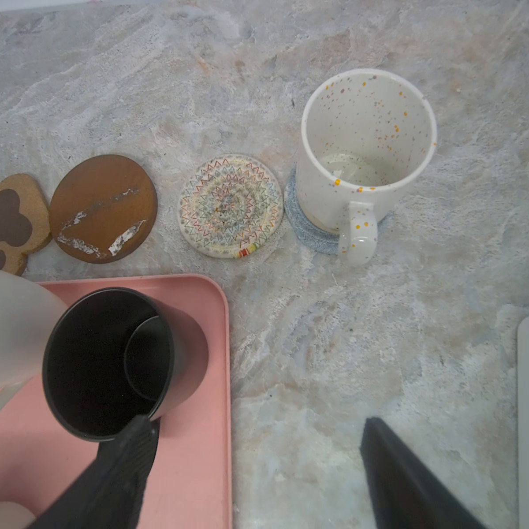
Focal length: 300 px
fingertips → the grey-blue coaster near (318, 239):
212 mm
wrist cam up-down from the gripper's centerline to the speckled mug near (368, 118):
79 mm up
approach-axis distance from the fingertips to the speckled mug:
211 mm
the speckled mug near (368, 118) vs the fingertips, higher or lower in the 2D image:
Higher
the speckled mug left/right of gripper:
Right
